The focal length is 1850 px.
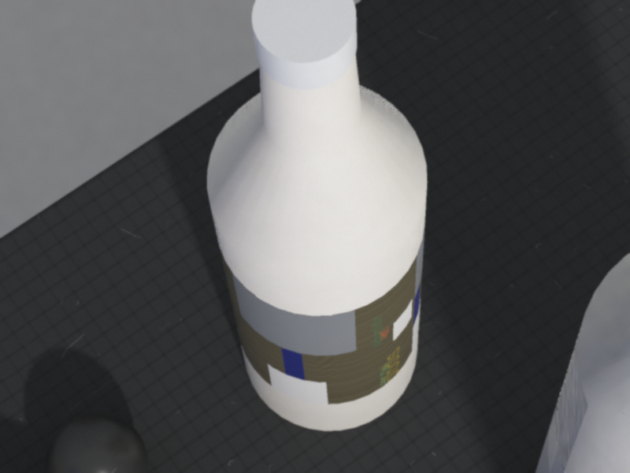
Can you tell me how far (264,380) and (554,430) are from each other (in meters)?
0.162

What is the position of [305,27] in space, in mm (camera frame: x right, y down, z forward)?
(-3, -60, 529)

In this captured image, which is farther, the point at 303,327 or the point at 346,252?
the point at 303,327

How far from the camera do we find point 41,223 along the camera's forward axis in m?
0.836

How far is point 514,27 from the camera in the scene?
2.839 feet

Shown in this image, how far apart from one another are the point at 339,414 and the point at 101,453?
0.100 meters

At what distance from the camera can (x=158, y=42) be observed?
5.134 ft

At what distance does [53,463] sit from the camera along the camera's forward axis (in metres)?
0.758

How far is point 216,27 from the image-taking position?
1.569 meters

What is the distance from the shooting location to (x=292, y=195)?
23.51 inches

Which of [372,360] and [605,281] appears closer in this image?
[605,281]

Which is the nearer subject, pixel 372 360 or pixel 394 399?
pixel 372 360

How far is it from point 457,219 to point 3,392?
0.706ft

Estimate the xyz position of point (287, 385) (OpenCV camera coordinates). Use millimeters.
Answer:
(-11, 60, 747)

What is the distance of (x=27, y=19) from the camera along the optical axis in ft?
5.176

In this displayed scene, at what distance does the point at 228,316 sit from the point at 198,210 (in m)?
0.053

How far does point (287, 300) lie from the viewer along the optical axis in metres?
0.648

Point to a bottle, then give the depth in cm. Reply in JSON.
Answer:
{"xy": [320, 223], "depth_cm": 60.5}
